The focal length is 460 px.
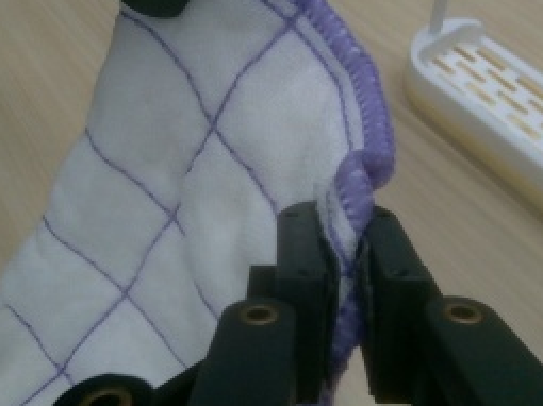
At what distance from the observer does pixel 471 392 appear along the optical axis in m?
0.05

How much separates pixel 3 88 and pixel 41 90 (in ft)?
0.09

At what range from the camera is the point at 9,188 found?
0.885 ft

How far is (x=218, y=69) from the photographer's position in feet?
0.40

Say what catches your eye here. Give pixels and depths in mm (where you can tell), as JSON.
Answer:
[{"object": "rack", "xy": [541, 130], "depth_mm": 249}, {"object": "cloth", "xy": [190, 154]}]

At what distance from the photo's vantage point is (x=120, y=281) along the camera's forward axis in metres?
0.19

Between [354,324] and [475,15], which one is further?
[475,15]

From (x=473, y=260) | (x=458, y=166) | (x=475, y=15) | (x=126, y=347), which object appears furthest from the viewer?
(x=475, y=15)

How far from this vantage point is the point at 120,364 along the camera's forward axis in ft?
0.63

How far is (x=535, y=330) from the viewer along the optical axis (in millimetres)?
205

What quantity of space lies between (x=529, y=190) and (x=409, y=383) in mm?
197

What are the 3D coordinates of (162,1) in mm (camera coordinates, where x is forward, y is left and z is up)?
(104, 24, 45)

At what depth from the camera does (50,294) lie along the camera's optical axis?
0.21 meters

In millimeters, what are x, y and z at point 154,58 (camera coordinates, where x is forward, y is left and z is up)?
(138, 34, 43)

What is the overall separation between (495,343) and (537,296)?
18.3cm

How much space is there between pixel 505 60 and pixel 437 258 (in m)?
0.14

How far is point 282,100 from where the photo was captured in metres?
0.11

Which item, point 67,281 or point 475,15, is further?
point 475,15
